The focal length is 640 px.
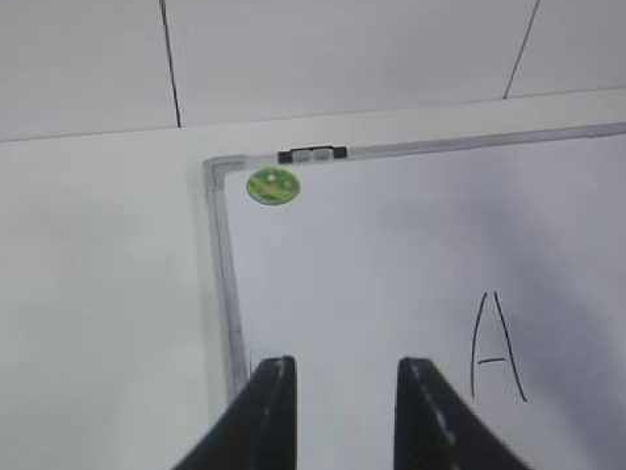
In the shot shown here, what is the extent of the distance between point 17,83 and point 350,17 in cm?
34.2

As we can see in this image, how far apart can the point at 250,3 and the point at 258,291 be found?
0.286m

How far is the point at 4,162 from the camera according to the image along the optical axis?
0.685 m

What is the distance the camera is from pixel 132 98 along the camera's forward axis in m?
0.698

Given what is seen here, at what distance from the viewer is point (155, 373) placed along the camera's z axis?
0.530 m

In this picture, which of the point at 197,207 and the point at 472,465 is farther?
the point at 197,207

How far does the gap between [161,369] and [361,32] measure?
0.402 meters

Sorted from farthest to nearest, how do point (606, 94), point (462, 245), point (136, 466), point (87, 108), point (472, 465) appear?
point (606, 94)
point (87, 108)
point (462, 245)
point (136, 466)
point (472, 465)

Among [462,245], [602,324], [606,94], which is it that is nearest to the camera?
[602,324]

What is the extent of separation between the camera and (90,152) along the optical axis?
2.298 ft

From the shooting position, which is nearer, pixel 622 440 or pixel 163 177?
pixel 622 440

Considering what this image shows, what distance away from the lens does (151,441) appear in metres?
0.492

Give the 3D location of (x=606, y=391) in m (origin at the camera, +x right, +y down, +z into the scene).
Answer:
(0.244, 0.130, 0.532)

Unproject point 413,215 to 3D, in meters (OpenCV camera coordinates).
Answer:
(0.102, -0.020, 0.654)

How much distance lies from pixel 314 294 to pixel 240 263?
78 millimetres

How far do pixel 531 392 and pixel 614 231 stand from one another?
222mm

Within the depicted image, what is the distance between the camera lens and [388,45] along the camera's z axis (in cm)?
70.8

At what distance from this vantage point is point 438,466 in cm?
8.3

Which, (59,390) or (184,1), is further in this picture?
(184,1)

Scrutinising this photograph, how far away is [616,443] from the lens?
503 mm

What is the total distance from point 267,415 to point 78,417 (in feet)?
1.505

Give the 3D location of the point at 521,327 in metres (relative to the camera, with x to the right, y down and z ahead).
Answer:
(0.185, 0.082, 0.570)

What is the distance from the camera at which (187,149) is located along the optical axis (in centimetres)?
70.9
